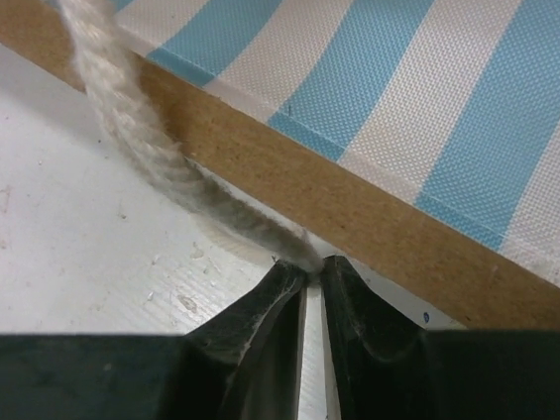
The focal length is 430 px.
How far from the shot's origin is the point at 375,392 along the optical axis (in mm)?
46

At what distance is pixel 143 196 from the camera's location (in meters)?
0.223

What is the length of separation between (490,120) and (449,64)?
3.2 centimetres

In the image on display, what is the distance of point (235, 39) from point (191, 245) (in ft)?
0.337

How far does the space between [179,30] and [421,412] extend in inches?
8.68

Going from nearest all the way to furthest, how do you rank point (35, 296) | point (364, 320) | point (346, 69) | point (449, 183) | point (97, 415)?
point (97, 415)
point (364, 320)
point (449, 183)
point (346, 69)
point (35, 296)

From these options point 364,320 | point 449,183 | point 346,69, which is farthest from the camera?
point 346,69

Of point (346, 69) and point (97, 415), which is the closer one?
point (97, 415)

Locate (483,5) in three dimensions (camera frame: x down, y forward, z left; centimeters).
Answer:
(-9.4, 18.8, -9.3)

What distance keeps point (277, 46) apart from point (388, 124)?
0.221 feet

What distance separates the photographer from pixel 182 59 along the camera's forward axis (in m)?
0.214

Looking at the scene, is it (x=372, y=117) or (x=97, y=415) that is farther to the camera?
(x=372, y=117)

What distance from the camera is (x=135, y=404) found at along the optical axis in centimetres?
3.2

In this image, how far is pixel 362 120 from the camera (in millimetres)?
196

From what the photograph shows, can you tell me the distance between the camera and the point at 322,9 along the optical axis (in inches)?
8.27

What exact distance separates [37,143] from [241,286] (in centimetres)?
14.3

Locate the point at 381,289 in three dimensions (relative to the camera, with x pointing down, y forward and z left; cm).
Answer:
(3.4, 18.2, -4.4)

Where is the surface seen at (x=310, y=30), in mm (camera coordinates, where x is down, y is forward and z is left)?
(-88, 210, -15)

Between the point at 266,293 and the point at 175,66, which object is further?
the point at 175,66

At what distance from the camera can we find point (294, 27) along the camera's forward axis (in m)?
0.211

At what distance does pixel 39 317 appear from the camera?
0.225 m

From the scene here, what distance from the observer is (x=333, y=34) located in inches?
8.13

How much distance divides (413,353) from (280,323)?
55 millimetres
